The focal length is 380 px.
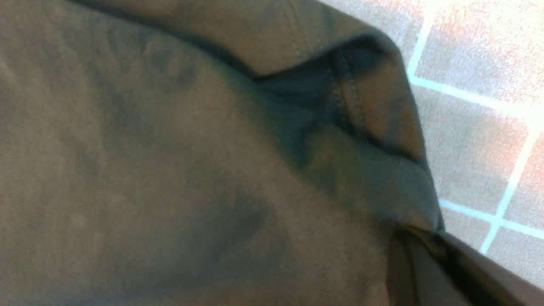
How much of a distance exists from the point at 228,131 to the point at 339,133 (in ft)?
0.13

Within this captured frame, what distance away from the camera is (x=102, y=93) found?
0.14 meters

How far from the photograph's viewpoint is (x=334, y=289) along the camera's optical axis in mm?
138

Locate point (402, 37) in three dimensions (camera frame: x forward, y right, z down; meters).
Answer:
(0.136, 0.043, -0.043)

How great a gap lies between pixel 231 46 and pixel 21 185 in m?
0.10

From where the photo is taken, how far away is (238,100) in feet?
0.44

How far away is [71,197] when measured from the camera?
0.15m

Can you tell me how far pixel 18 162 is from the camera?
0.15 meters

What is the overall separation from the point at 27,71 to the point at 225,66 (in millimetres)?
75

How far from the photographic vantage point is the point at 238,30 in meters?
0.13

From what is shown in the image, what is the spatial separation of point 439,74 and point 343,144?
0.137 ft

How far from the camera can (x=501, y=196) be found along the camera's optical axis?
0.14 meters

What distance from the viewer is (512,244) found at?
0.458 ft

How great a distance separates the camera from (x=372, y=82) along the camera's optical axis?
0.13 m

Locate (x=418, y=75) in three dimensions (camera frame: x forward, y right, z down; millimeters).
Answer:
(137, 49, -30)

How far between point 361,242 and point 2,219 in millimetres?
143

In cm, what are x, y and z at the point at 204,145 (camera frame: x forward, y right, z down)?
(14.0, -2.8, -0.5)

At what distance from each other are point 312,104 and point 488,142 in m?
0.06
